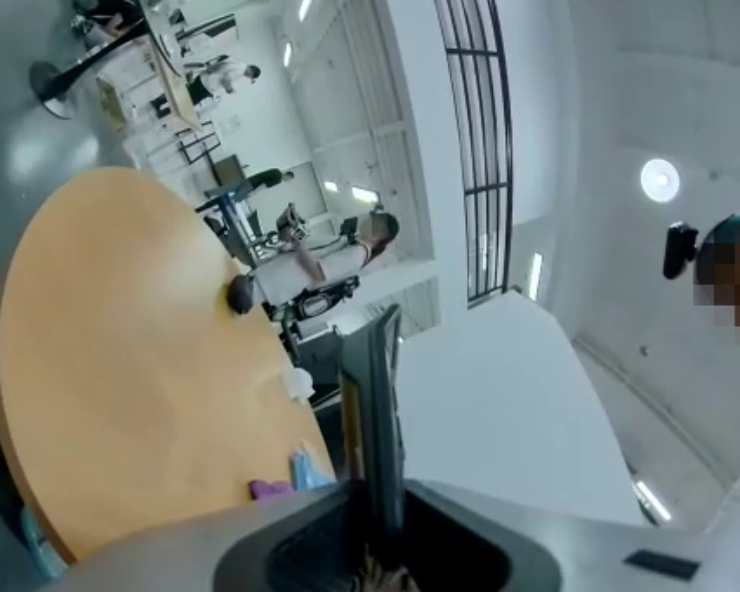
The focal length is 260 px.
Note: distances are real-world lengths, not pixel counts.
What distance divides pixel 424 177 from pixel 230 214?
1.849 meters

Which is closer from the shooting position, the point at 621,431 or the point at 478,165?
the point at 478,165

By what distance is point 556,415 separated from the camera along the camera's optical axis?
6.434ft

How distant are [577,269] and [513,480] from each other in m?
4.049

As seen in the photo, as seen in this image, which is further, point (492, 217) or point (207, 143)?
point (207, 143)

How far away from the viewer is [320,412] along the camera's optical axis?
1.830 meters

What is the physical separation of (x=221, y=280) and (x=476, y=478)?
2.268 meters

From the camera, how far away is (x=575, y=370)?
2280mm

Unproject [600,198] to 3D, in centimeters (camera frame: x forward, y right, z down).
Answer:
(319.0, 341.2, -164.6)

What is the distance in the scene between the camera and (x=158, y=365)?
0.278m

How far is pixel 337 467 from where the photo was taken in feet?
4.721

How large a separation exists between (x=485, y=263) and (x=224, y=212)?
3.175 meters

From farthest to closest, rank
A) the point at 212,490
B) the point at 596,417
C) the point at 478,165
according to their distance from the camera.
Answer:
the point at 478,165 > the point at 596,417 > the point at 212,490

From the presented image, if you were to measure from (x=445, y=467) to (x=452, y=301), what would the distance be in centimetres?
205.4

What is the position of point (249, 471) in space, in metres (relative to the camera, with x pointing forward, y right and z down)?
(0.338, -0.199, 0.272)

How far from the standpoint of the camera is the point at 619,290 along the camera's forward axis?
3.637m

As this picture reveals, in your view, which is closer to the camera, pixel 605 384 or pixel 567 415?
pixel 567 415

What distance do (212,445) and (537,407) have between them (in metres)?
2.704

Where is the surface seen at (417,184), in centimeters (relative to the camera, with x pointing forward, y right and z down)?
(269.8, 48.4, -117.2)

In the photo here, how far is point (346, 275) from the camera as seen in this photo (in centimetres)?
153.3

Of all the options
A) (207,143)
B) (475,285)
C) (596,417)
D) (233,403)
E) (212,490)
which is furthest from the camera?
(207,143)

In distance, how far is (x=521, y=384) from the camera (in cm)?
233.9

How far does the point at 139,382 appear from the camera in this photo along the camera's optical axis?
0.229m
